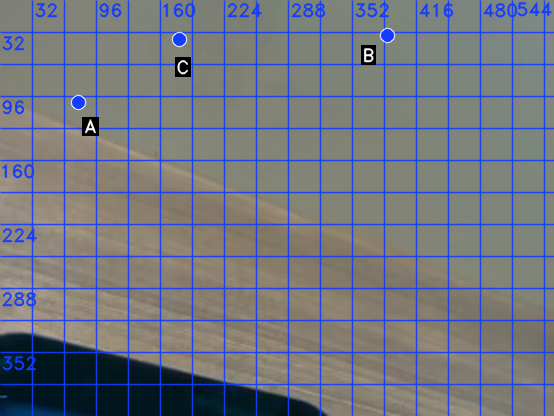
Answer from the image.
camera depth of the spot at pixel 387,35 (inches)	22
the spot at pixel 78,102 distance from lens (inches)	23
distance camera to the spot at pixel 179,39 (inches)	22
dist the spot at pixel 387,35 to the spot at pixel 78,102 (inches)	12
